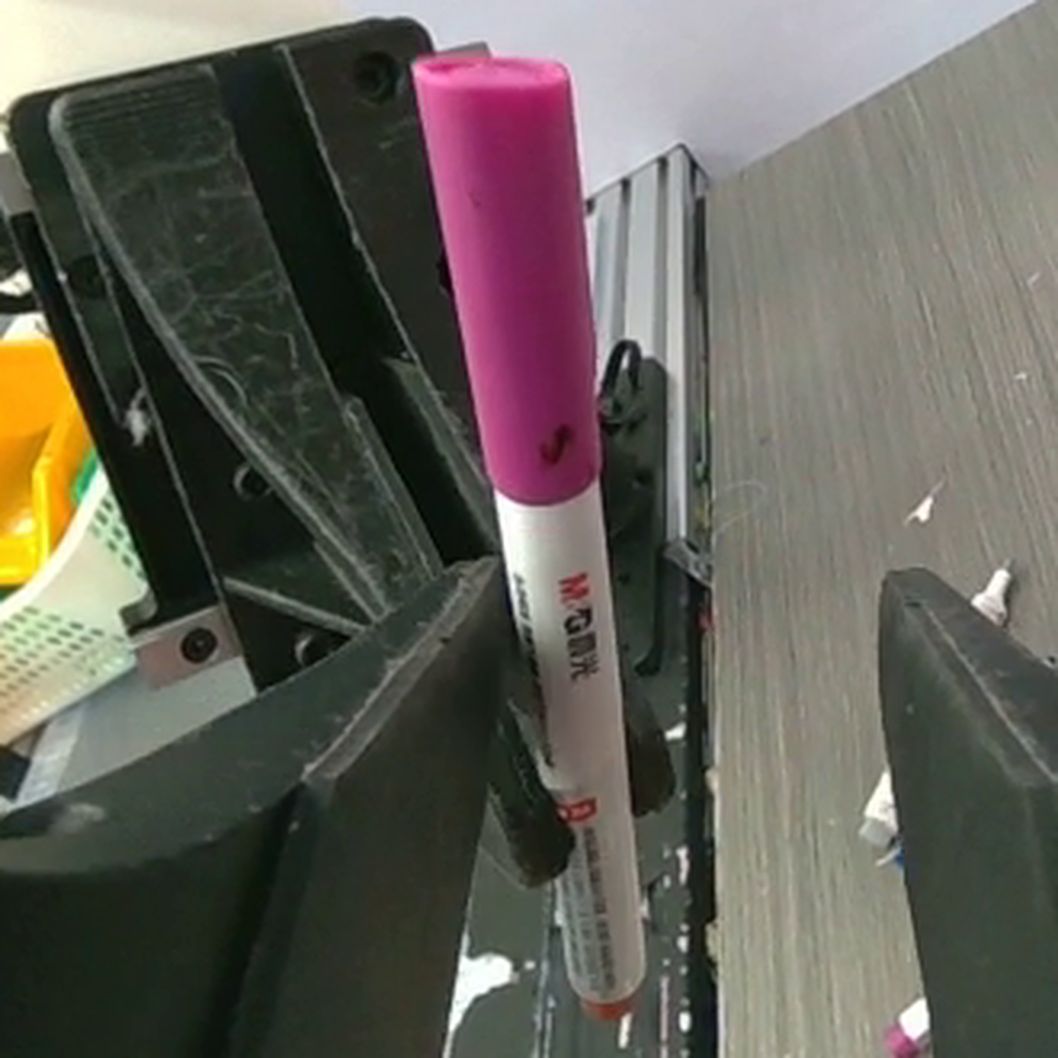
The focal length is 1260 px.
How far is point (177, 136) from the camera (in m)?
0.175
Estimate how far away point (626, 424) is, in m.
0.621
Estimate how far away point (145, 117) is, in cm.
17.4
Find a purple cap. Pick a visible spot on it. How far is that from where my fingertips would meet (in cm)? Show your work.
Where the fingertips would meet: at (688, 588), depth ≈ 14.9 cm
Purple cap: at (501, 117), depth ≈ 9.7 cm
Forward = object depth − fingertip depth = 9.7 − 14.9 = -5.2 cm
Right of the fingertips ≈ -1.4 cm
Down from the fingertips ≈ -4.2 cm
Straight-line distance = √(forward² + right² + down²) = √((-5.2)² + (-1.4)² + (-4.2)²) = 6.8 cm
